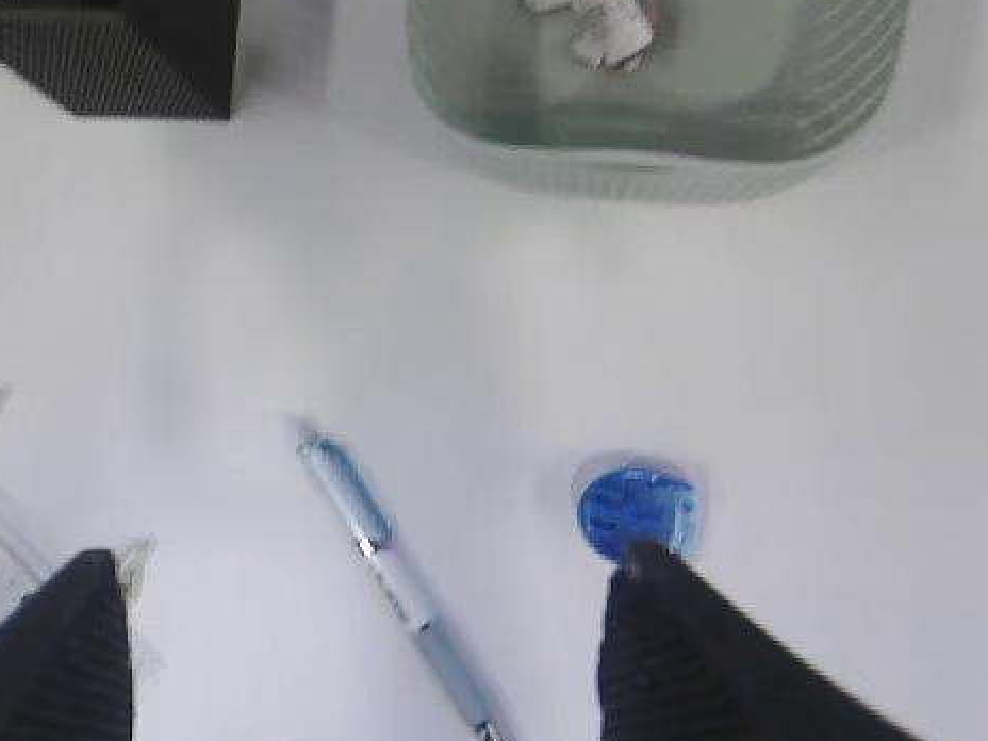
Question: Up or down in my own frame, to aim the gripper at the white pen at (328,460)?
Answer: down

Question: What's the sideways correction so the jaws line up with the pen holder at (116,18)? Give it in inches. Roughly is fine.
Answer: 3 inches left

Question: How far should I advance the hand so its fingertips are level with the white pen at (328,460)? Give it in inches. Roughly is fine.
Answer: 10 inches

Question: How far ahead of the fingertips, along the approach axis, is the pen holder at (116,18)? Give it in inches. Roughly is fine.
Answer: 10 inches

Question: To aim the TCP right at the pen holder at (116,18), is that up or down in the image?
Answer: up

